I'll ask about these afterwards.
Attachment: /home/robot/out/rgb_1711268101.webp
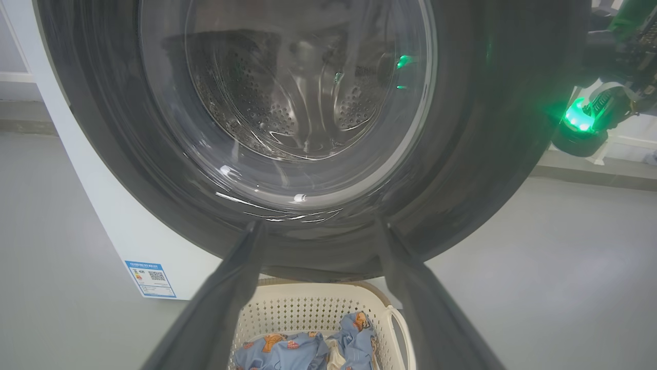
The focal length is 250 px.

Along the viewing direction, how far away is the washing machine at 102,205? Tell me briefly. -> Around 14.6 in.
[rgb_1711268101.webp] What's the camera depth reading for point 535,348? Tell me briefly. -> Somewhere near 20.7 in.
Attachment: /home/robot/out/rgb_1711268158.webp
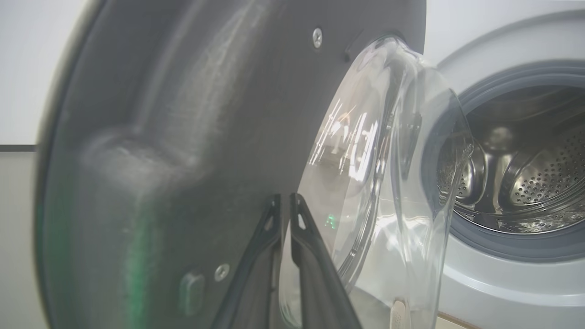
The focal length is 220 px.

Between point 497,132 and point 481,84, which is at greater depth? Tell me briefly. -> Point 497,132 is further away.
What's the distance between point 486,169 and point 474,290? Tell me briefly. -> It's about 15.5 in.
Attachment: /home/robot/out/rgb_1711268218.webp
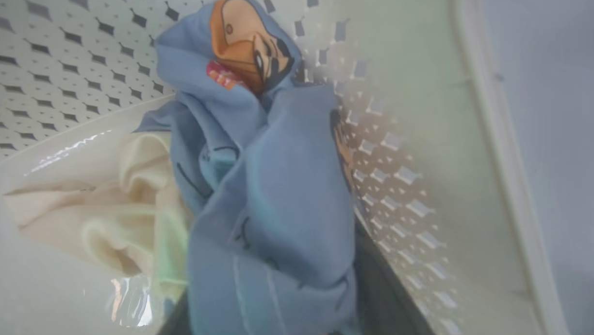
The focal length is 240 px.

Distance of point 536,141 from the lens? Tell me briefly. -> Maybe 8.8 in.
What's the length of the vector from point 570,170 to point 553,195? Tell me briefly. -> 1.5 in or so.
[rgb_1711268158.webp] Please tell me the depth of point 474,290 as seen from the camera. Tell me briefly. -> The depth is 17.2 in.
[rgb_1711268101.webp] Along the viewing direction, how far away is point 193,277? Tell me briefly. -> About 18.3 in.
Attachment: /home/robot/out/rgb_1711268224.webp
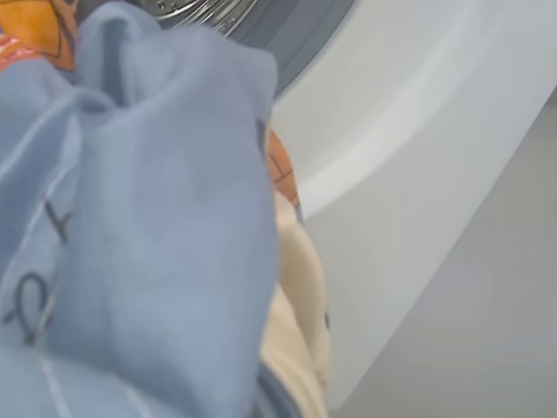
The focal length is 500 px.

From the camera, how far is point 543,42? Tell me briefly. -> About 12.0 in.
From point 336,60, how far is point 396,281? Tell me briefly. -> About 7.6 in, straight-line.
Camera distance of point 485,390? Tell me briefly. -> Close to 25.9 in.
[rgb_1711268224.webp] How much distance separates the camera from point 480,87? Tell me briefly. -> I'd estimate 12.3 in.
